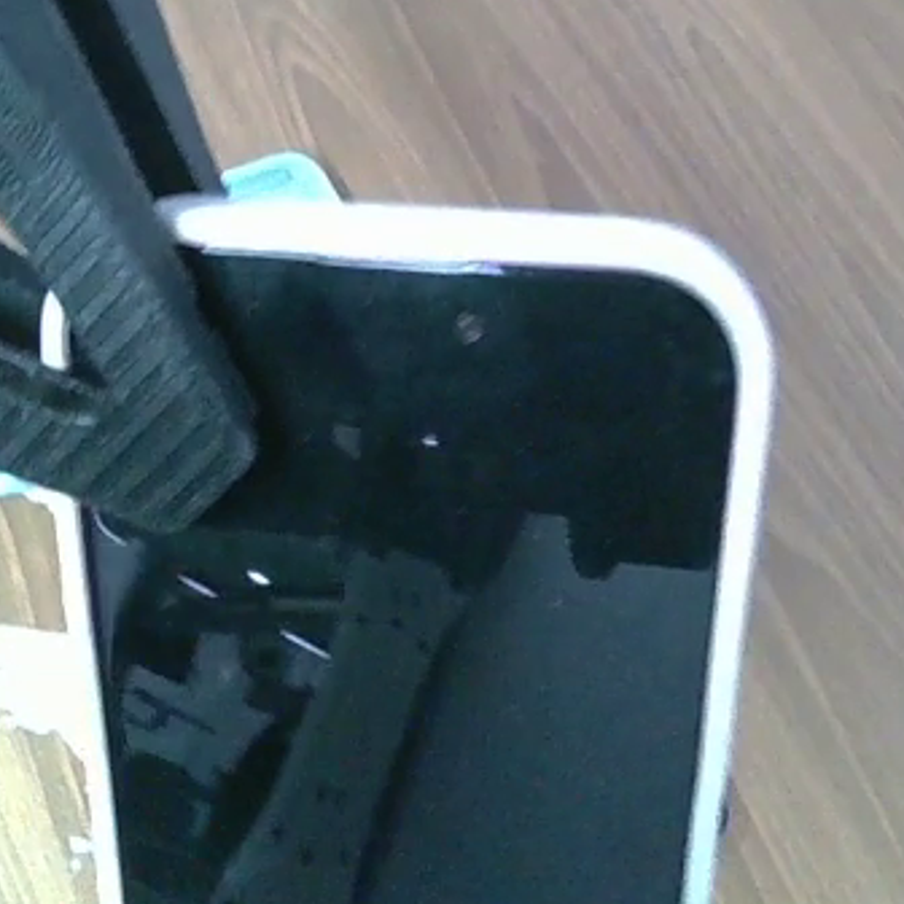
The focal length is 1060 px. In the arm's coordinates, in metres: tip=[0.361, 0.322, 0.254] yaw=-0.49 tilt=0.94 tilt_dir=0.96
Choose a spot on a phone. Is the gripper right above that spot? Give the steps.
Phone: at (415, 590)
Where the gripper would land: (446, 714)
Gap right in the image: about -0.004 m
Gap up in the image: about 0.012 m
Image right, in the arm's axes = (cos(yaw), sin(yaw)) = (cos(-0.49), sin(-0.49)) = (0.882, -0.471)
Image up, in the arm's axes = (-sin(yaw), cos(yaw)) = (0.471, 0.882)
Move = gap right * image right + gap up * image up = -0.004 * (0.882, -0.471) + 0.012 * (0.471, 0.882) = (0.002, 0.012) m
New position = tip + move = (0.361, 0.322) + (0.002, 0.012) = (0.363, 0.334) m
Distance to move = sqrt(0.002^2 + 0.012^2) = 0.012 m
Lined up (within 0.02 m)? 0.012 < 0.02, so yes
